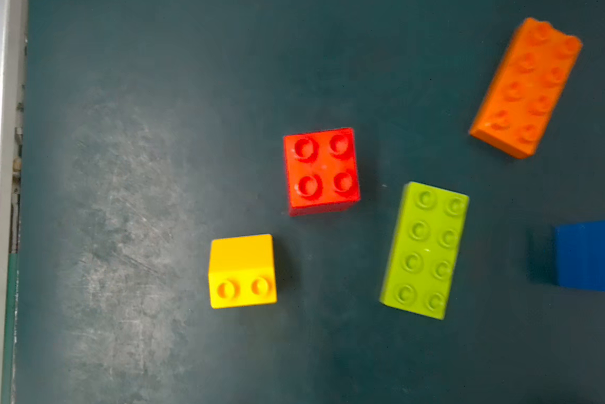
> Looking at the lime green brick at column 433, row 208, how wide is it in inches? Reply in plain English.
That'd be about 1.4 inches.
> How long is the lime green brick at column 433, row 208, measured along its longest visible side in inches? Reply in plain English.
Around 2.5 inches, longest side.
> Estimate the camera's range to the lime green brick at column 433, row 208. (in inches) Reply in plain English.
Its depth is about 7.5 inches.
> How far does the lime green brick at column 433, row 208 sit from the yellow brick at column 243, row 279 in inches? Reply in plain English.
Just about 4.3 inches.
> The yellow brick at column 243, row 279 width in inches? Reply in plain English.
My estimate is 1.2 inches.
